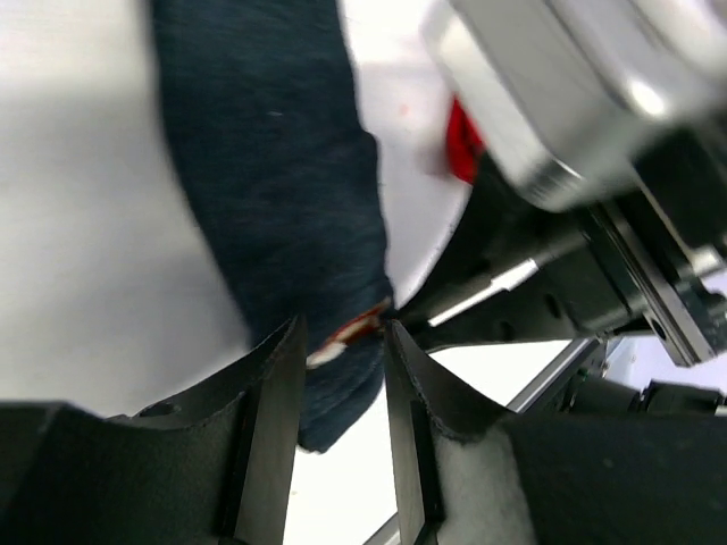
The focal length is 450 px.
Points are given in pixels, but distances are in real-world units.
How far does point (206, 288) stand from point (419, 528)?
116 mm

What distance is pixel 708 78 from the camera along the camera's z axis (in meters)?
0.05

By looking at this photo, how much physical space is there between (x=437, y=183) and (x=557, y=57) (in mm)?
194

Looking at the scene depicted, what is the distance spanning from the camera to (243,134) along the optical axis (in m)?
0.15

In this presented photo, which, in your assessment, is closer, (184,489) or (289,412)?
(184,489)

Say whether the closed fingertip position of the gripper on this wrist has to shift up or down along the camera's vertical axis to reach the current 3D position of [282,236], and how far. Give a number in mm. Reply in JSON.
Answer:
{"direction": "up", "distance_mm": 32}

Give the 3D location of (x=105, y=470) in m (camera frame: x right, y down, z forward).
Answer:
(-0.025, 0.019, 0.044)

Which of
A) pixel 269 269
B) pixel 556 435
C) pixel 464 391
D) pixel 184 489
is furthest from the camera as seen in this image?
pixel 269 269

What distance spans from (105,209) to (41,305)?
0.108 feet

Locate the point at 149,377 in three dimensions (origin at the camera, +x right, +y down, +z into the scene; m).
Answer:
(-0.074, 0.036, 0.154)

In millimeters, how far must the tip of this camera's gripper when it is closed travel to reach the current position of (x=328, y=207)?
55

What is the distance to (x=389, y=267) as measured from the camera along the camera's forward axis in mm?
233

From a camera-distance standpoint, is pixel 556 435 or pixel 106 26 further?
pixel 106 26

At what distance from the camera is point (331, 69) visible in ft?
0.56

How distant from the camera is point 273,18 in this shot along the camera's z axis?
15.0 cm

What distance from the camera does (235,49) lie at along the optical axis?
0.471 feet

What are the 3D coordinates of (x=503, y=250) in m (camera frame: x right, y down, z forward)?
(0.044, -0.008, 0.139)

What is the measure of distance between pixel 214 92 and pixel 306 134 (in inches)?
1.47

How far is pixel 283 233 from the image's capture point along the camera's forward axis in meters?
0.17

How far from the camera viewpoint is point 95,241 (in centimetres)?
13.3

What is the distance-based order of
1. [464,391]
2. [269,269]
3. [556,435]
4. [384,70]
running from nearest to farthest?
[556,435], [464,391], [269,269], [384,70]

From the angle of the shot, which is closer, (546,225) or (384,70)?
(546,225)

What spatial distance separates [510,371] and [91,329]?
1.076 ft

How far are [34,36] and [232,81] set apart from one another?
2.07 inches

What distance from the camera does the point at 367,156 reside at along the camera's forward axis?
7.58 inches

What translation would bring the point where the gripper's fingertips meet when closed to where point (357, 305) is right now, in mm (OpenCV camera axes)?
(4, -4, 48)

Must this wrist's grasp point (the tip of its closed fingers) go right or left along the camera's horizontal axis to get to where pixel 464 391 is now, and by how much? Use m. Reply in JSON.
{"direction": "right", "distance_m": 0.026}
